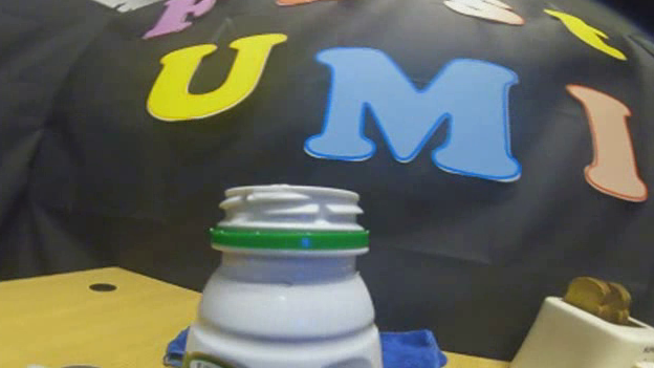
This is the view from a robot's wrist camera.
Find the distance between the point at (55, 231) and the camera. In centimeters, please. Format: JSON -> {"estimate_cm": 59}
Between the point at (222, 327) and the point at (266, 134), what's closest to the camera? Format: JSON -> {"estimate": "point at (222, 327)"}
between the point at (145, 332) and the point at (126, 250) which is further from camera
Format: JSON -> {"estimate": "point at (126, 250)"}
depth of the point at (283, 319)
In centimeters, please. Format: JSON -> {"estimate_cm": 7}
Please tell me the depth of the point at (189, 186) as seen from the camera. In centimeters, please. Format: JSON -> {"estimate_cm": 59}
